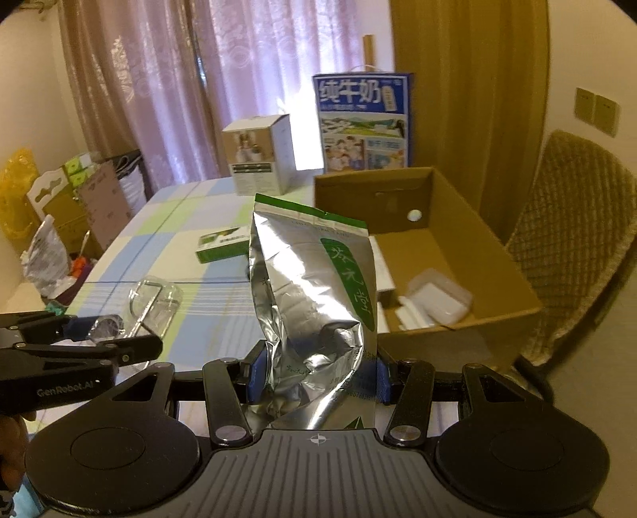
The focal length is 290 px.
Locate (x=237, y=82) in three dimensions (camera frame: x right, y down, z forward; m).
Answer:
(-0.416, -1.012, 1.280)

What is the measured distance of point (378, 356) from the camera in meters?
0.11

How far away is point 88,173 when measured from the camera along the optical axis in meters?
1.13

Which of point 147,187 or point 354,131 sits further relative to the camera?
point 147,187

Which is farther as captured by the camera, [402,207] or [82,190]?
[82,190]

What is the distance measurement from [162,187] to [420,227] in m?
1.68

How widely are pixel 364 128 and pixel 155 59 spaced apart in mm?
1392

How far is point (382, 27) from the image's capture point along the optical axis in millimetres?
609

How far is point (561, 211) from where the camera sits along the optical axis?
0.57 meters

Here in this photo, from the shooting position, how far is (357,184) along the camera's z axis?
474mm

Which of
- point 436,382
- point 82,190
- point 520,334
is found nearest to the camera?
point 436,382

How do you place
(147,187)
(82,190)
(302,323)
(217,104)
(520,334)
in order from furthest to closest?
(147,187), (217,104), (82,190), (520,334), (302,323)

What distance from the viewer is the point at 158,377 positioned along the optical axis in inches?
3.04

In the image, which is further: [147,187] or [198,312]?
[147,187]

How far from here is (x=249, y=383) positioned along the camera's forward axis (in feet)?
0.31

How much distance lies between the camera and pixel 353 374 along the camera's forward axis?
4.15 inches

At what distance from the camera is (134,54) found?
108.3cm

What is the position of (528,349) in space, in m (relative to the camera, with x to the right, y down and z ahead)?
(0.583, 0.200, 0.653)

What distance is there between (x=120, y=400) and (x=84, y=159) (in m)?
1.67

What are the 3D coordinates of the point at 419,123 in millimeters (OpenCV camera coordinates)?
(277, -410, 694)

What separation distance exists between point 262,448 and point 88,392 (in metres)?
0.13

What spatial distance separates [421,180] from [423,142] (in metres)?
0.35
